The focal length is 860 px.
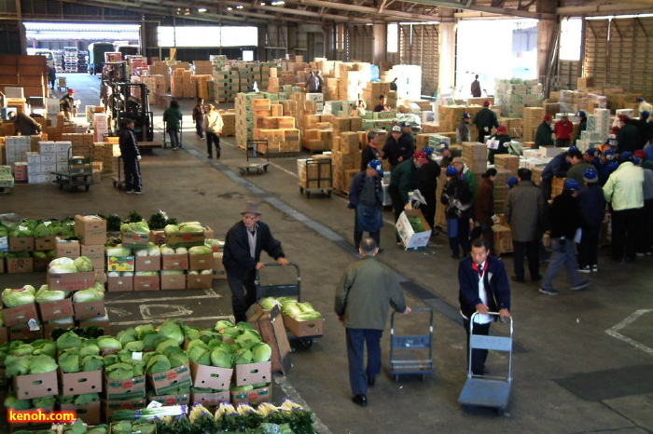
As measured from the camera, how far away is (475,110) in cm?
2597

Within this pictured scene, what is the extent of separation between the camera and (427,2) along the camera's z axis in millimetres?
33219

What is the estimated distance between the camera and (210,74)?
4959 cm

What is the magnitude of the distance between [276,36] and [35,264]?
5581 cm

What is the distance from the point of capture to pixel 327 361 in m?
10.5

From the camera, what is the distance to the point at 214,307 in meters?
12.6

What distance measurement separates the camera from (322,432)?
8.59 m

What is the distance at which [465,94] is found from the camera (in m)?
42.6

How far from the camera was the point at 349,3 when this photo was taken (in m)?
51.1

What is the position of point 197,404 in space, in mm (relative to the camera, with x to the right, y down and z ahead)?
(-1253, 1823, 8352)

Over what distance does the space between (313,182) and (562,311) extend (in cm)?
946

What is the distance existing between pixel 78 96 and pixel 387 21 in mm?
18837

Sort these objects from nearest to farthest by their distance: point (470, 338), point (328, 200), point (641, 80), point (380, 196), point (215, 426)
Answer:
point (215, 426)
point (470, 338)
point (380, 196)
point (328, 200)
point (641, 80)

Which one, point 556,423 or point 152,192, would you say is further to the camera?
point 152,192

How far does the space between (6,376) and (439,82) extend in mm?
35457

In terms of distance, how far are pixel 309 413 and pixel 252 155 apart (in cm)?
2047

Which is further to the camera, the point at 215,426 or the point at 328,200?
the point at 328,200

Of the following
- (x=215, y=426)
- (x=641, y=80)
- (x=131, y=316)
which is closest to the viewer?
(x=215, y=426)

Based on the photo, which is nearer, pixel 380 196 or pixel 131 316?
pixel 131 316

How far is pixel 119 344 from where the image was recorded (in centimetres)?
920

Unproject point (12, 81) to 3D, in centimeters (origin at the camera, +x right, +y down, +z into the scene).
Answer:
(-1415, -612, 3881)

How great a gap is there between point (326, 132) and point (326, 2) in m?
18.0

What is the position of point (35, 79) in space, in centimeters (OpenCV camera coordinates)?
(-1324, -627, 3922)
